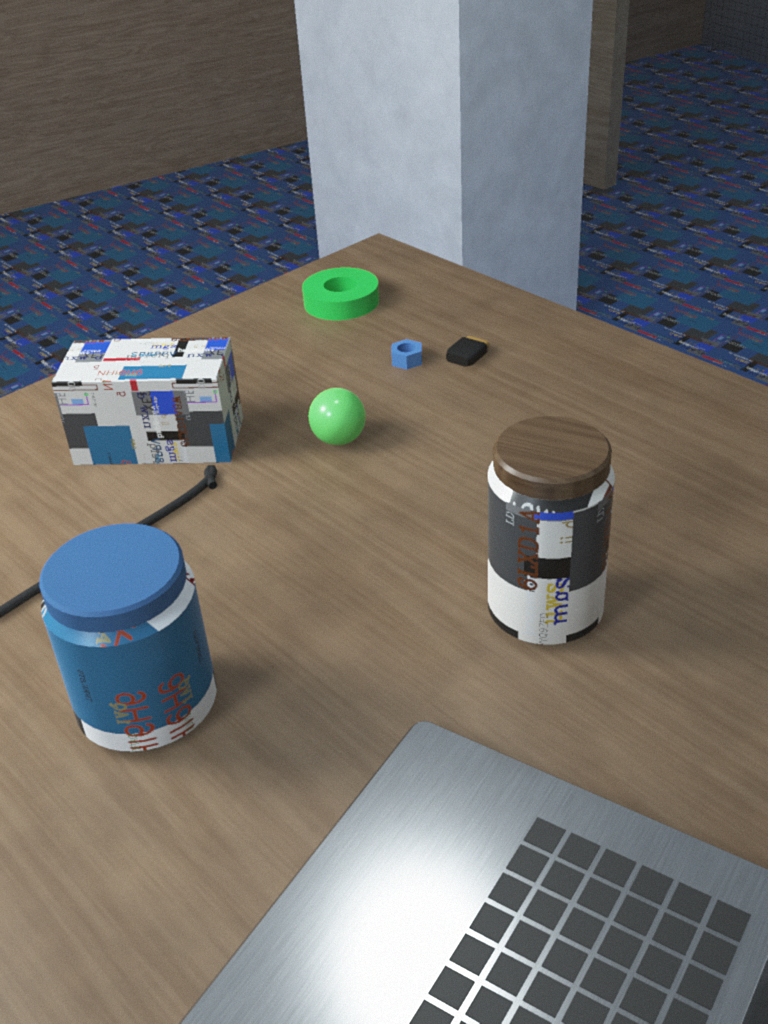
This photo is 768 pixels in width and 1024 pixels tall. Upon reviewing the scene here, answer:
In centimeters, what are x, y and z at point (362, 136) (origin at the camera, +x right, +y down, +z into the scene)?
(-4.1, -71.0, 212.1)

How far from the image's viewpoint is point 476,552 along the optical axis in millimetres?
768

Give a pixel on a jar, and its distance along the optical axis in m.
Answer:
[549, 528], 0.630 m

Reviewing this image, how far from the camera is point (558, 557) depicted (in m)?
0.64

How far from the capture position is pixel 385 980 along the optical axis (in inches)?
20.17

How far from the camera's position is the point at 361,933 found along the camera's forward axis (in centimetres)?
53.2

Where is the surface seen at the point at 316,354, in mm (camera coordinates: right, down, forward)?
(-60, -140, 996)

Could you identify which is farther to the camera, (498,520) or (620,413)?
(620,413)

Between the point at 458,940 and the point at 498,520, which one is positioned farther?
the point at 498,520

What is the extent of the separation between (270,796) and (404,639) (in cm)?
14.0

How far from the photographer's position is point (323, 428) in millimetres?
856

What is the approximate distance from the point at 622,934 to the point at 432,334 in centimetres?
61.1

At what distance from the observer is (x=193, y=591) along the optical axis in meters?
0.62

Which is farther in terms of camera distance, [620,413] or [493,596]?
[620,413]

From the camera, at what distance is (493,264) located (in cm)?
213.9

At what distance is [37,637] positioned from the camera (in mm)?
725

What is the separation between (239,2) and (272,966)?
315.2cm

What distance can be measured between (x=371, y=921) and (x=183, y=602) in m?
0.19
